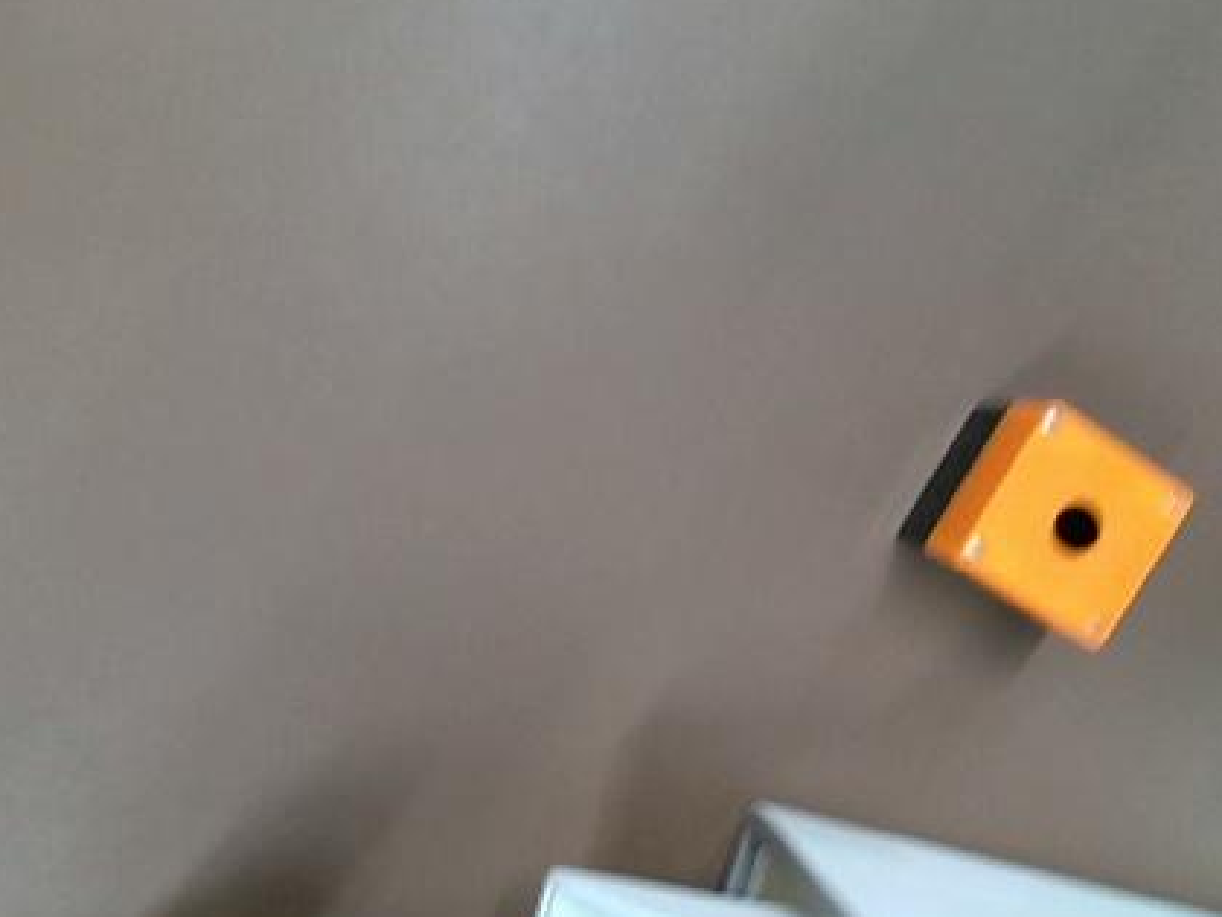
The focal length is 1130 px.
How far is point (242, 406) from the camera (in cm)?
45.6
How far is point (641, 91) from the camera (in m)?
0.455
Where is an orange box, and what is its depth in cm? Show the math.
Location: (1043, 510)
Endpoints: (952, 452), (1147, 573)
Size in pixels = sqrt((1147 - 952)**2 + (573 - 452)**2) = 229 px
Real size ~ 9.6 cm
Depth = focal length * real size / size in pixels = 1130 * 9.6 / 229 = 47.4 cm
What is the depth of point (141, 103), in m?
0.430
